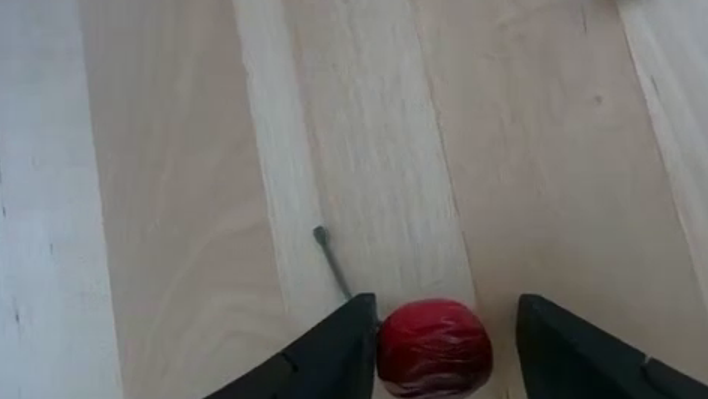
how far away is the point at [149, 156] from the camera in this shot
~14 cm
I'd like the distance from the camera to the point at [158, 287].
~13 cm
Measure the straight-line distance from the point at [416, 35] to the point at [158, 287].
~9 cm
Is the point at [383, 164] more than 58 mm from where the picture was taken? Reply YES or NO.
YES
